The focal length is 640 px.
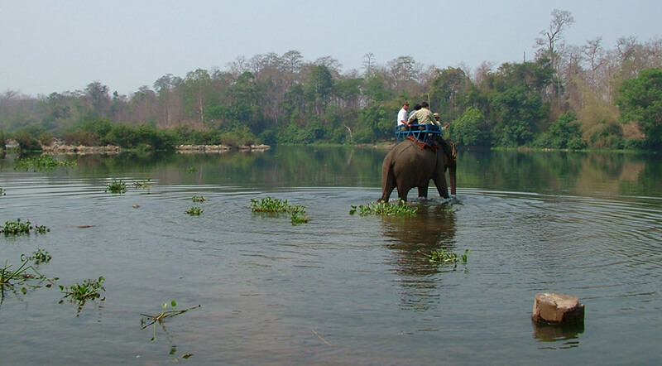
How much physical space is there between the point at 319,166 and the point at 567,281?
31109mm

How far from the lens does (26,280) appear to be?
960 cm

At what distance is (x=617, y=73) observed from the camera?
76562 millimetres

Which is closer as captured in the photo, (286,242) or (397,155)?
(286,242)

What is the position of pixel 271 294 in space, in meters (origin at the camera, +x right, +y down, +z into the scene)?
(-0.83, 1.54, 8.86)

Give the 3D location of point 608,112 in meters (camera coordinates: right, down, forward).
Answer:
(28.91, -7.37, 66.56)

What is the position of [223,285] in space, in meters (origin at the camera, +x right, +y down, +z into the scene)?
(-1.56, 1.49, 9.32)

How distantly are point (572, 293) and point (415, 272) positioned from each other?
7.60 feet

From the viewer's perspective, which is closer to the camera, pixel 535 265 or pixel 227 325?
pixel 227 325

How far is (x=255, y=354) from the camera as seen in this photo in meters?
6.77

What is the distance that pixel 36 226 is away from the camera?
13.5 m

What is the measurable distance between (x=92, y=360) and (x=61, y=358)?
13.5 inches

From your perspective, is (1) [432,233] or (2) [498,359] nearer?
(2) [498,359]

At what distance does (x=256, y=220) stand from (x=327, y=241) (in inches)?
123

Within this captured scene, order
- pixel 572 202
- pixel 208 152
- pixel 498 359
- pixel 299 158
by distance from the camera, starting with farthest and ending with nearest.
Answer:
pixel 208 152 > pixel 299 158 > pixel 572 202 > pixel 498 359

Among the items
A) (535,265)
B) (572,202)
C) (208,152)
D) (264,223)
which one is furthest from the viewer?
(208,152)

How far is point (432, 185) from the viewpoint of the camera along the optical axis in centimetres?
2623

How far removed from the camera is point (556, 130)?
72188mm

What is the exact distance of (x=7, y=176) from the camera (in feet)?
89.2

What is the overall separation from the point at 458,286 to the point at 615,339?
241 centimetres

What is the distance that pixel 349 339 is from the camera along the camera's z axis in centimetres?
715

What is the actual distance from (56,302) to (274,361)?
362cm

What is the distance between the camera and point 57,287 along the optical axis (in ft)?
30.2
